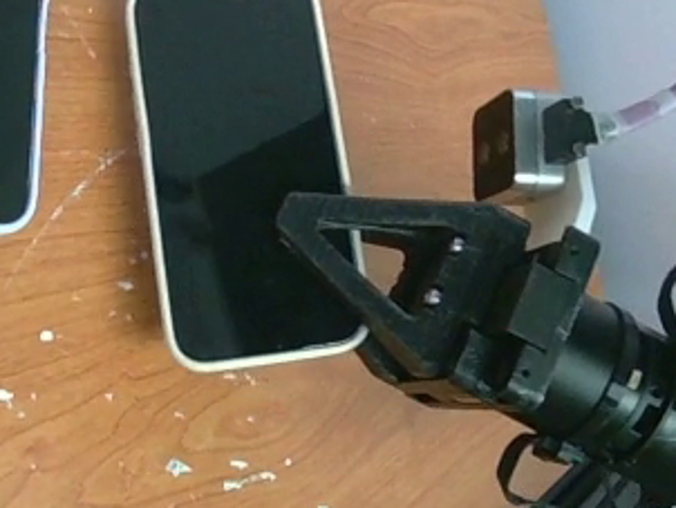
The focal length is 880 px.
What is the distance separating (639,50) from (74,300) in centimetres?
58.9

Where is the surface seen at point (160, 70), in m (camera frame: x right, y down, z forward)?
(-0.067, -0.069, 0.325)

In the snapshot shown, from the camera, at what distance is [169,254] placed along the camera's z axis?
0.313m

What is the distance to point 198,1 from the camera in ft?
1.104

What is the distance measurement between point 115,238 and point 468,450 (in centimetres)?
28.0

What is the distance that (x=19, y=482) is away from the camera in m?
0.272

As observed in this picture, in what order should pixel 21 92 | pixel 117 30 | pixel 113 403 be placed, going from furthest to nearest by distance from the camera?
pixel 117 30, pixel 113 403, pixel 21 92

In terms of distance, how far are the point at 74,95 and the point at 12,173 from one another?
5.3 centimetres

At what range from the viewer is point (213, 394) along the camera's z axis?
0.350 meters

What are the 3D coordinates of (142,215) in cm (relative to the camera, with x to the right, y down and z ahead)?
(-7.5, -1.5, 33.3)

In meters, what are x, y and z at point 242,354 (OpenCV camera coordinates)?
(-0.035, 0.036, 0.316)

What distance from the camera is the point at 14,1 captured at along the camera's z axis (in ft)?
0.932

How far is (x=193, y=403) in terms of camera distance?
34.0 cm

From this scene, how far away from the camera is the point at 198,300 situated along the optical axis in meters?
0.314

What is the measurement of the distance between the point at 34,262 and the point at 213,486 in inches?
4.57

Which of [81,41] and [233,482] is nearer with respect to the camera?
[81,41]

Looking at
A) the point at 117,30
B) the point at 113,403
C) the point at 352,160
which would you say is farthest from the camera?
the point at 352,160

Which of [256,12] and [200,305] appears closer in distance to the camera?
[200,305]

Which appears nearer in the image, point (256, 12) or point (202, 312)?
point (202, 312)

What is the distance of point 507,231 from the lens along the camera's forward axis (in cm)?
31.6

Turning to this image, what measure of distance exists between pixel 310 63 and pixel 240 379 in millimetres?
132

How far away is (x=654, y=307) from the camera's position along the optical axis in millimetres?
761

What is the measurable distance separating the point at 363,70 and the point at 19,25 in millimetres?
235
